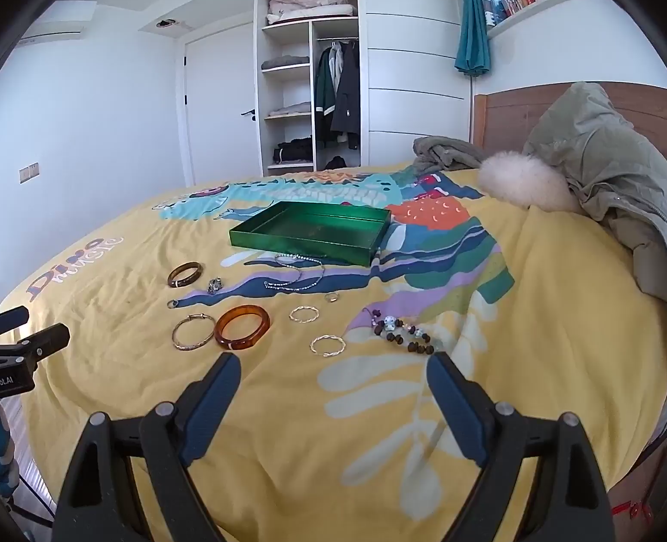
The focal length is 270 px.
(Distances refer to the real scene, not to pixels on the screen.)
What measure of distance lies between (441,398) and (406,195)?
2.627 ft

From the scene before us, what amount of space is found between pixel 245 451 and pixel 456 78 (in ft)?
6.525

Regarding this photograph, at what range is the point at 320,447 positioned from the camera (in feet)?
0.617

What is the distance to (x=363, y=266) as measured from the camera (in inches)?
17.67

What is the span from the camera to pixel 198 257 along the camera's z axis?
1.643 ft

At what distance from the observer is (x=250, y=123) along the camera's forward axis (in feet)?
6.856

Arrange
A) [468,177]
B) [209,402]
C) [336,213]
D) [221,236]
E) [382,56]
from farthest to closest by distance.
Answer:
[382,56]
[468,177]
[336,213]
[221,236]
[209,402]

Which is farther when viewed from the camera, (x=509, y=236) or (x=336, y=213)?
(x=336, y=213)

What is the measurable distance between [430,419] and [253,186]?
1.054 metres

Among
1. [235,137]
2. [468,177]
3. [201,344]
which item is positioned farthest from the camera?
[235,137]

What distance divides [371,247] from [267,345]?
0.241m

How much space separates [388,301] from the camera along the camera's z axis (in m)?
0.350

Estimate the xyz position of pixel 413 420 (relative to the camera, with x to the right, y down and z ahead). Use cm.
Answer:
(7.0, 13.1, 19.8)

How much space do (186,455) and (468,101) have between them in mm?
1966

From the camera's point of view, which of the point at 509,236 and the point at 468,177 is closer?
the point at 509,236

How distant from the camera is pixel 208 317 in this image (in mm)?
345

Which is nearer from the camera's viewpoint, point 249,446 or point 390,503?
point 390,503

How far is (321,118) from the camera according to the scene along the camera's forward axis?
161.9 cm

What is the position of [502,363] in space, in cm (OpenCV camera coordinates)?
(16.1, 8.6, 20.2)

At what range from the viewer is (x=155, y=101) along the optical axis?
1.702m

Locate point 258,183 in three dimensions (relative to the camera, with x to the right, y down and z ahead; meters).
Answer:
(-0.330, -0.384, 1.086)

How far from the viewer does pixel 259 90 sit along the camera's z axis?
148.8 centimetres

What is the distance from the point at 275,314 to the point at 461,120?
1758 mm
